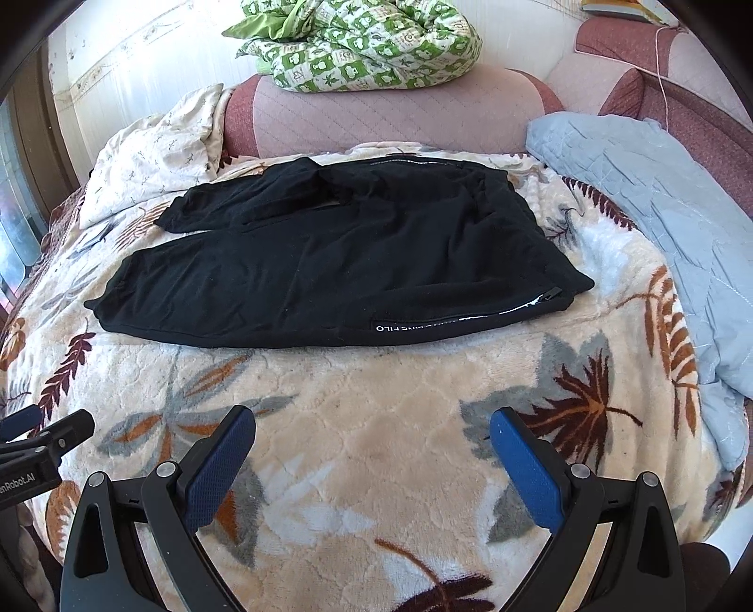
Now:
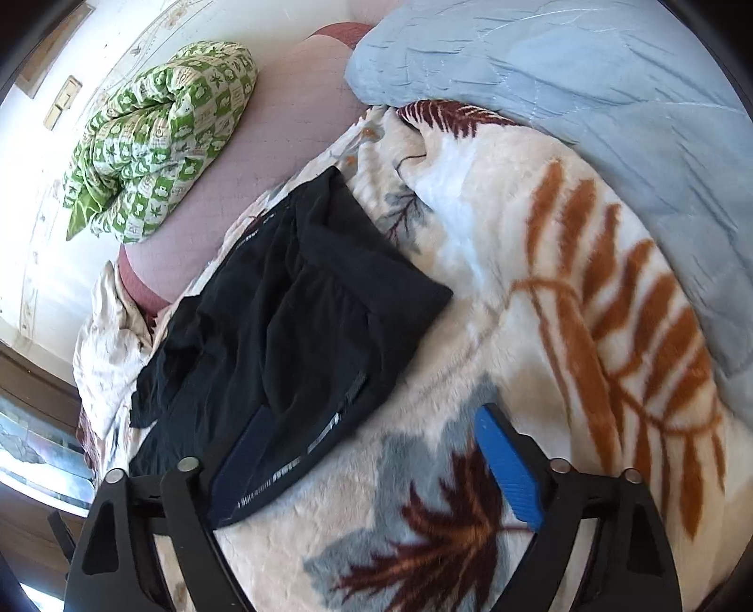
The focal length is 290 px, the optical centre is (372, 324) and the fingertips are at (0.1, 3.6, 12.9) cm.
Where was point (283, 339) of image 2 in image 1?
[480, 240]
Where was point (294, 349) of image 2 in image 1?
[490, 252]
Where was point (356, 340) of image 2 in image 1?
[544, 273]
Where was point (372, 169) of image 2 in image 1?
[538, 196]
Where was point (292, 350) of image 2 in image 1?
[489, 252]
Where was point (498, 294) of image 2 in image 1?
[617, 299]
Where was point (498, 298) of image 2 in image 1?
[615, 301]
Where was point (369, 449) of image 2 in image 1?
[538, 335]
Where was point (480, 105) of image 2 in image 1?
[629, 218]
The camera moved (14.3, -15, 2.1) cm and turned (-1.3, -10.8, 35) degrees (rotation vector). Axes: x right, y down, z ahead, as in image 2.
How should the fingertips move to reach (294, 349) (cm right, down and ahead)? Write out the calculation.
Match in image 1: (490, 252)
Lens distortion: small
Without the rotation = (490, 252) rotated by (1.3, 10.8, -35) degrees = (484, 162)
Parallax in x = 484 - 294 = 190 px
Pixels from centre = 484 - 372 = 112 px
Depth = (focal length * move right - pixels from centre * move ahead) / parallax = (290 * 14.3 - 112 * 2.1) / 190 = (4147 - 235.2) / 190 = 3911.8 / 190 = 20.6 cm
Right of the camera: about -5.7 cm
Down from the camera: about 1.8 cm
From the fingertips = (right, down, depth) - fingertips = (-5.7, 1.8, 20.6) - (0.1, 3.6, 12.9) = (-5.8, -1.8, 7.7) cm
Between the fingers? no
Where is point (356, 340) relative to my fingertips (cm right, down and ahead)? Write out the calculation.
Match in image 1: (544, 273)
Lens distortion: too large to triangulate
Estimated depth: about 17.4 cm
Right of the camera = (x - centre x) * depth / focal length = (356 - 372) * 17.4 / 290 = -1.0 cm
Down from the camera = (y - centre y) * depth / focal length = (340 - 324) * 17.4 / 290 = 1.0 cm
From the fingertips = (right, down, depth) - fingertips = (-1.0, 1.0, 17.4) - (0.1, 3.6, 12.9) = (-1.1, -2.6, 4.5) cm
Between the fingers? no
